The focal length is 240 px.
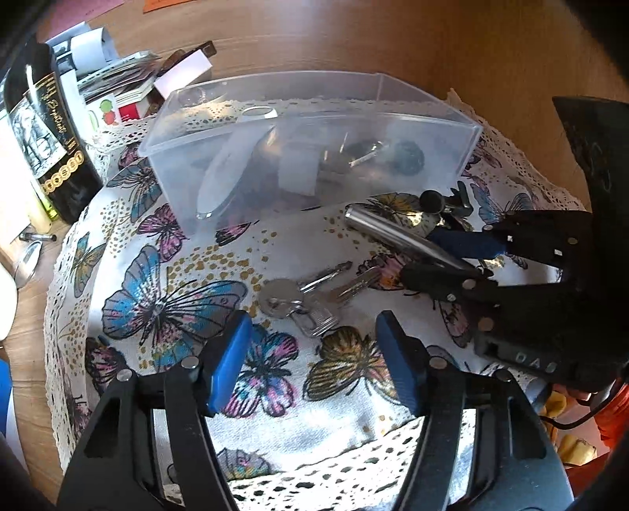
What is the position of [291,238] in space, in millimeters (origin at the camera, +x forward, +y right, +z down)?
(154, -15, -10)

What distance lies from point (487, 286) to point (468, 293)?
1.1 centimetres

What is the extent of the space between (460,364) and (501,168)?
32.6 cm

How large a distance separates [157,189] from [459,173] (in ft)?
0.935

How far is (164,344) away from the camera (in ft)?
0.343

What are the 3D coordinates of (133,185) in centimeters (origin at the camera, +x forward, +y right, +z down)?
(17.3, -17.1, -6.4)

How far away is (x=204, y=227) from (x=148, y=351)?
87mm

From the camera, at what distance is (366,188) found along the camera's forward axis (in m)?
0.176

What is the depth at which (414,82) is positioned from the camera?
374 millimetres

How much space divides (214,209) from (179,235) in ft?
0.117

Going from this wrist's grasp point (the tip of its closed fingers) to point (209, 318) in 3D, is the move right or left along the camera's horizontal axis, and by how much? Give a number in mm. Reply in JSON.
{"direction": "left", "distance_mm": 56}

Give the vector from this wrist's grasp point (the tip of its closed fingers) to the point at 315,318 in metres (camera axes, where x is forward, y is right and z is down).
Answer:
(-0.007, 0.000, -0.001)

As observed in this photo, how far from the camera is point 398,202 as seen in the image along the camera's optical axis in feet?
0.606

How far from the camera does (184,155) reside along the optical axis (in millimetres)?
101

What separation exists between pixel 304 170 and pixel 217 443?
0.157 m

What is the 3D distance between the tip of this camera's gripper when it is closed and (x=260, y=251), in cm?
5.1

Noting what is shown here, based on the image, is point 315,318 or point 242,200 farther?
point 242,200

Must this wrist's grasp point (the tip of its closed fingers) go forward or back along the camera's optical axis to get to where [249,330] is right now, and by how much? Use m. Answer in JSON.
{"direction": "back", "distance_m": 0.024}

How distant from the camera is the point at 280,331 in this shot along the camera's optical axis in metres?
0.118

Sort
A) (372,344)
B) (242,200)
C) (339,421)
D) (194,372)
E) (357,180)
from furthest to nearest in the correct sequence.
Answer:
(357,180) > (242,200) > (372,344) > (339,421) > (194,372)

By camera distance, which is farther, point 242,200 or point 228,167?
point 242,200

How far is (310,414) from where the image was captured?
0.092m

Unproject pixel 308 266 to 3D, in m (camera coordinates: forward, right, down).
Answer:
(0.143, -0.004, 0.007)

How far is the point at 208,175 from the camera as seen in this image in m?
0.119

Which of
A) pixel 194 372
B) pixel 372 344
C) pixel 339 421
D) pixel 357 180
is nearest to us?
pixel 194 372

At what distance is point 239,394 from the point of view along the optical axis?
95 millimetres

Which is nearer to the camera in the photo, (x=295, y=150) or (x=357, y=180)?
(x=295, y=150)
